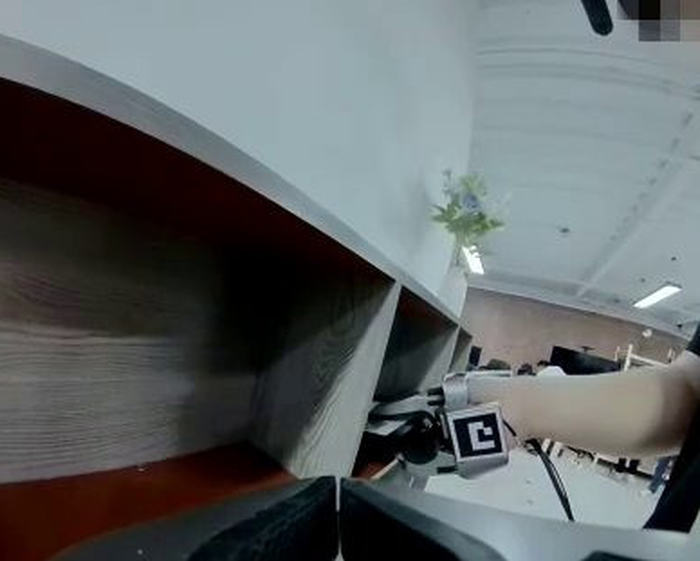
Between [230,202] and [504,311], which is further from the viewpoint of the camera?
[504,311]

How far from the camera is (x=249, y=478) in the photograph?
19.0 cm

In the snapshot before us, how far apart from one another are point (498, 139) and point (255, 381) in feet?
8.04

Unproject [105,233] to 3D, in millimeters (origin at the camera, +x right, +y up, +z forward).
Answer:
(-162, 41, 150)

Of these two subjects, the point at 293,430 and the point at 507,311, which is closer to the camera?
the point at 293,430

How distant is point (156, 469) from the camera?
0.520ft

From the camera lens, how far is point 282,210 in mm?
117

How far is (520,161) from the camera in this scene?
2.11 metres

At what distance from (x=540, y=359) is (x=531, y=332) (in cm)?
50.8

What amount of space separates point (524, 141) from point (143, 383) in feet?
8.38

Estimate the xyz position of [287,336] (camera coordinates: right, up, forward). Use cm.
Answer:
(-6.1, -5.3, 25.8)

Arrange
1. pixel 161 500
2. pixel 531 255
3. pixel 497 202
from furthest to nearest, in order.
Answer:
pixel 531 255 > pixel 497 202 > pixel 161 500

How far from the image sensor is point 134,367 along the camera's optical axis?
0.537ft

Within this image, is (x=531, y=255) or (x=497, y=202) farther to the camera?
(x=531, y=255)

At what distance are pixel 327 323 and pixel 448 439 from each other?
0.17 m

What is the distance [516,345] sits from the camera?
4.38 meters

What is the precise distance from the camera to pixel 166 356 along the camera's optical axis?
187 mm

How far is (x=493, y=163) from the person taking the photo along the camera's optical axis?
226.5 cm

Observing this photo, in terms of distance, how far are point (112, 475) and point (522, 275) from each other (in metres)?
5.40

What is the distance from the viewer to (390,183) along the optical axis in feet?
1.48

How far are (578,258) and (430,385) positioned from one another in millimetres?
4076

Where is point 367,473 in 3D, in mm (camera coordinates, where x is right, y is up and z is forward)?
(21, -208, 247)

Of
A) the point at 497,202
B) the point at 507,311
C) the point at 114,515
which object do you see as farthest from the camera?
the point at 507,311
